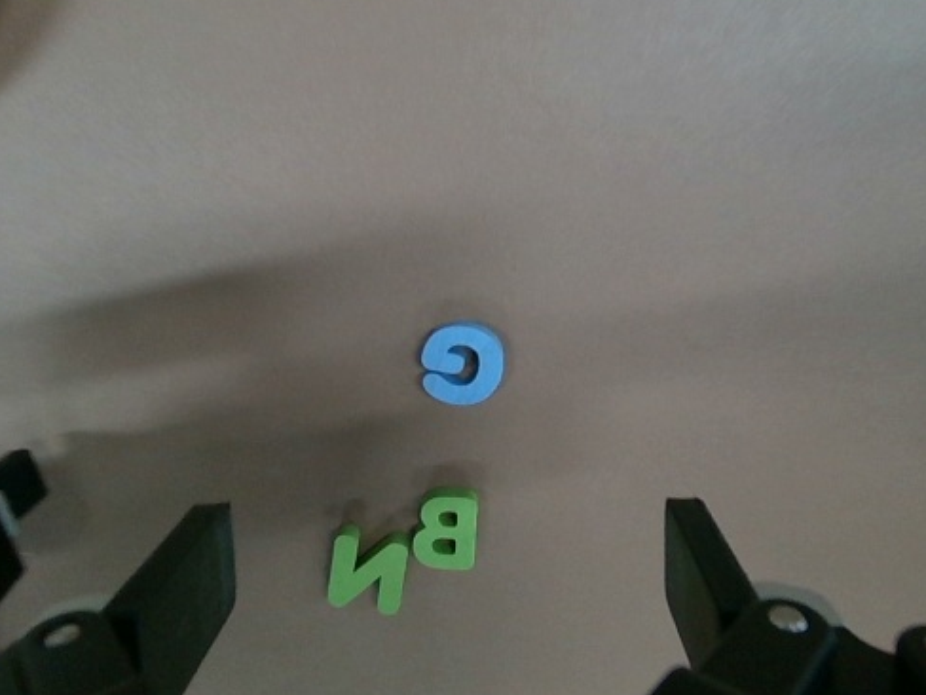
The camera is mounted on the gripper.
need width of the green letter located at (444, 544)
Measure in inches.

0.9 inches

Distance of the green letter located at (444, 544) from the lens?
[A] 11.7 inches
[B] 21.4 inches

A

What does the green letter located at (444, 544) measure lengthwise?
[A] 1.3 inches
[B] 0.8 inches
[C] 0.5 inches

A

